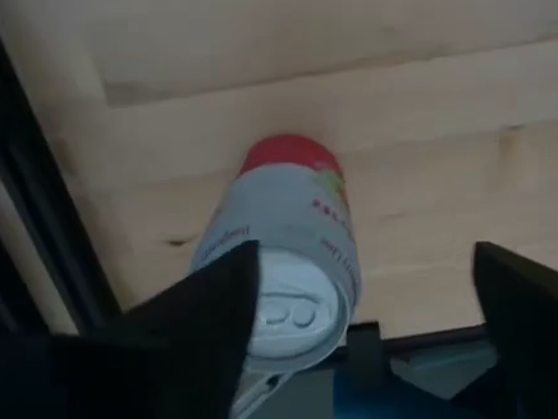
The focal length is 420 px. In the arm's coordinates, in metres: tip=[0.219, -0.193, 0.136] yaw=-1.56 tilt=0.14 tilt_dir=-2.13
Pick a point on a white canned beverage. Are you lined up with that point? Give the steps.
White canned beverage: at (283, 208)
Spot straight below the gripper: (325, 124)
Gap right in the image ≈ -0.024 m
Gap up in the image ≈ -0.007 m
Image right, in the arm's axes = (cos(yaw), sin(yaw)) = (cos(-1.56), sin(-1.56)) = (0.011, -1.000)
Image up, in the arm's axes = (-sin(yaw), cos(yaw)) = (1.000, 0.011)
Move = gap right × image right + gap up × image up = -0.024 × (0.011, -1.000) + (-0.007) × (1.000, 0.011) = (-0.007, 0.024) m
New position = tip + move = (0.219, -0.193) + (-0.007, 0.024) = (0.212, -0.169) m
Length of the move = √((-0.007)² + 0.024²) = 0.025 m
Lined up (within 0.02 m)? 0.025 ≥ 0.02, so no
